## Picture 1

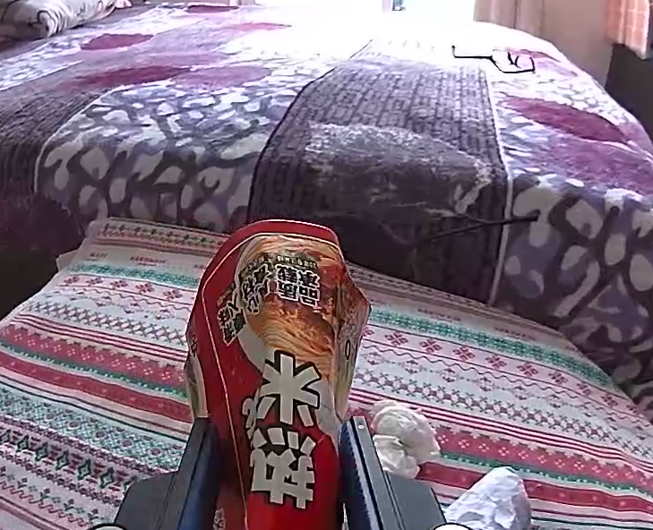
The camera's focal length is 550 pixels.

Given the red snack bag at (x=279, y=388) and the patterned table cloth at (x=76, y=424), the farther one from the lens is the patterned table cloth.
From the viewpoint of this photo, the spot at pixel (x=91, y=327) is 42.3 cm away.
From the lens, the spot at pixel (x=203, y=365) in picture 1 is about 11.3 cm away.
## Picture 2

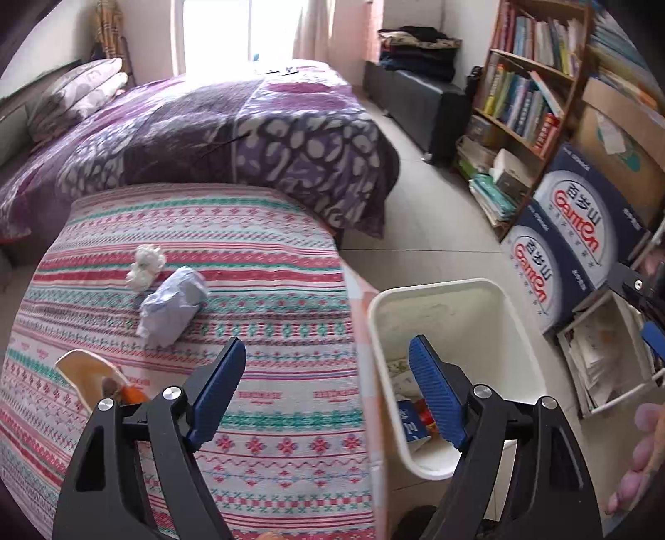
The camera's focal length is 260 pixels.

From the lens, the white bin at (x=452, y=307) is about 34.8 cm away.
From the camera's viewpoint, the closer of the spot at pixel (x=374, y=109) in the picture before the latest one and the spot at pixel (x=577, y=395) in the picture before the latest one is the spot at pixel (x=577, y=395) in the picture before the latest one.
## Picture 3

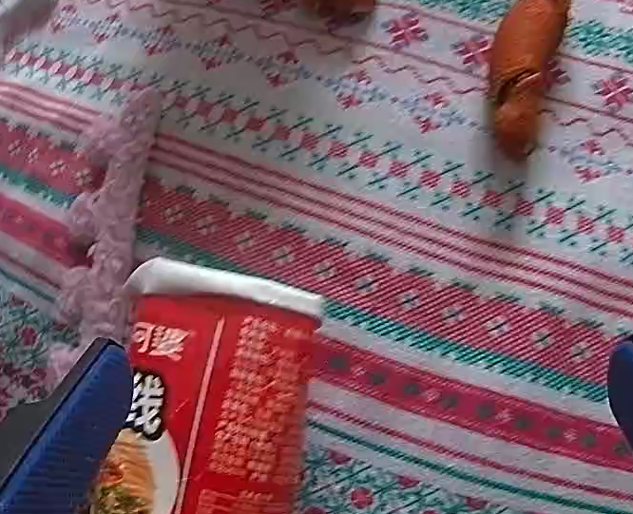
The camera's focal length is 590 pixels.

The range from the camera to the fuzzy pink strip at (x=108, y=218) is 19.6 cm.
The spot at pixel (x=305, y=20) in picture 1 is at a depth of 143.9 cm.
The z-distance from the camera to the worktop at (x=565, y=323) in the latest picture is 17.1 cm.
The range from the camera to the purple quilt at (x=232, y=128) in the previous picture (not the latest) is 39.3 cm.
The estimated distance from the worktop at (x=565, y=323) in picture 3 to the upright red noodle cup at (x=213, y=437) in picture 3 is 11.0 cm.
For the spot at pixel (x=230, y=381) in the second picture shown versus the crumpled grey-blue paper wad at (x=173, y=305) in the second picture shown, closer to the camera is the spot at pixel (x=230, y=381) in the second picture shown.
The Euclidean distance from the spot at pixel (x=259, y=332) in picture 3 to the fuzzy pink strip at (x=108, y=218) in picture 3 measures 8.3 cm.
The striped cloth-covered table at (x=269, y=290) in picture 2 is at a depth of 27.5 cm.
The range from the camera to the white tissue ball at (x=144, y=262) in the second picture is 24.7 cm.
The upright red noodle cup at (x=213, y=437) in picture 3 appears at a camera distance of 13.9 cm.
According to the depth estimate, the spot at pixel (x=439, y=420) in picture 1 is 36.5 cm from the camera.
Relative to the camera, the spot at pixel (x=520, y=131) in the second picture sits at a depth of 61.6 cm.
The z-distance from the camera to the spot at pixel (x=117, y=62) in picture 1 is 95.9 cm.
